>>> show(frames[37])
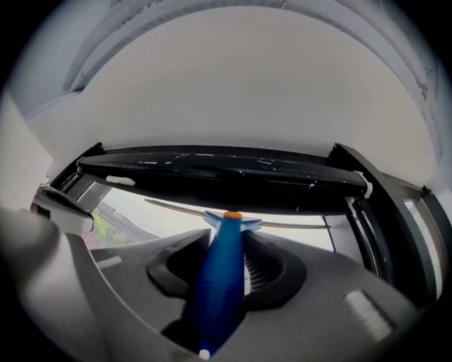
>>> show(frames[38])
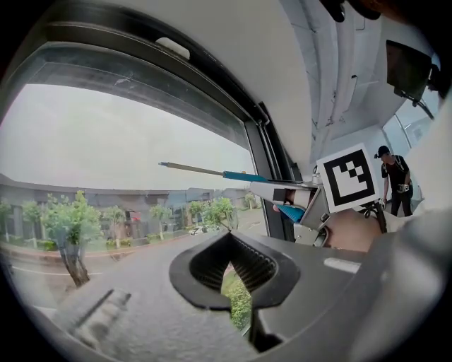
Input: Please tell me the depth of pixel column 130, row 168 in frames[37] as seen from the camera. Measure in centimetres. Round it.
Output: approx. 13 cm
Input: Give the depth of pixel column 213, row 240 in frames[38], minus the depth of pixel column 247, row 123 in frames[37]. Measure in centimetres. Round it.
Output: -12 cm
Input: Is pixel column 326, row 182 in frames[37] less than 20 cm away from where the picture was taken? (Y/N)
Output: Y
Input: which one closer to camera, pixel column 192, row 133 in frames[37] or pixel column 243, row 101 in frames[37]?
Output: pixel column 243, row 101 in frames[37]
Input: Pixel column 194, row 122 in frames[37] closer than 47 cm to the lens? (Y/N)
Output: Y
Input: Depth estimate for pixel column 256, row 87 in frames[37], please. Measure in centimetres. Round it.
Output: approx. 15 cm
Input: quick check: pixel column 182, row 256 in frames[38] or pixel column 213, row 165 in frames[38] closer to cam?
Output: pixel column 182, row 256 in frames[38]
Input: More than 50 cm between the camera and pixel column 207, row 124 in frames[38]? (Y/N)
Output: N
